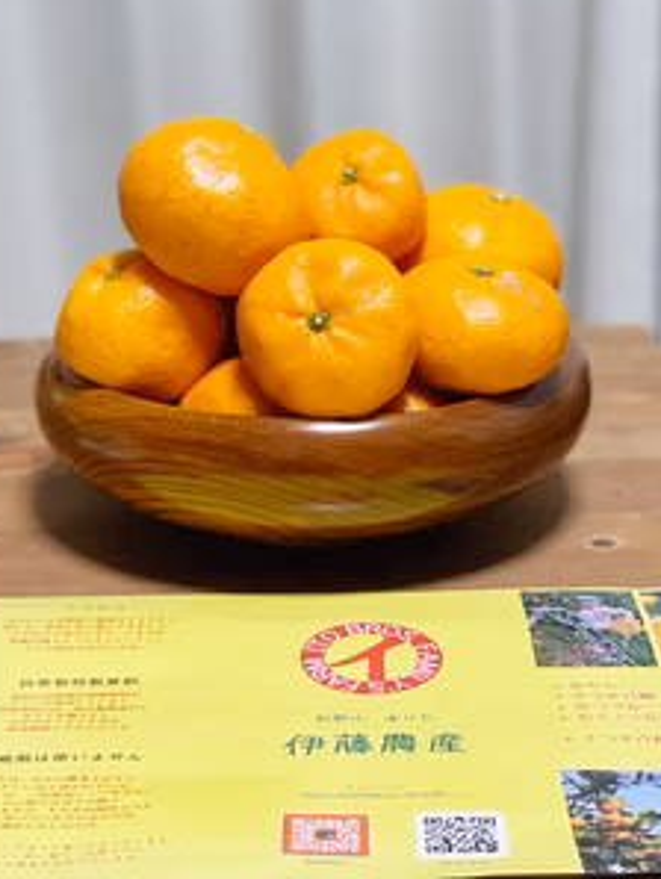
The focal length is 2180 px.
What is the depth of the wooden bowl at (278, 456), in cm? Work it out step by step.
Endpoints: (41, 431), (587, 420)
Real span ≈ 23.1 cm
Span in the image = √((587 − 41)² + (431 − 420)²) = 546 px
Depth = focal length × real span / span in the image = 2180 × 23.1 / 546 = 92.2 cm
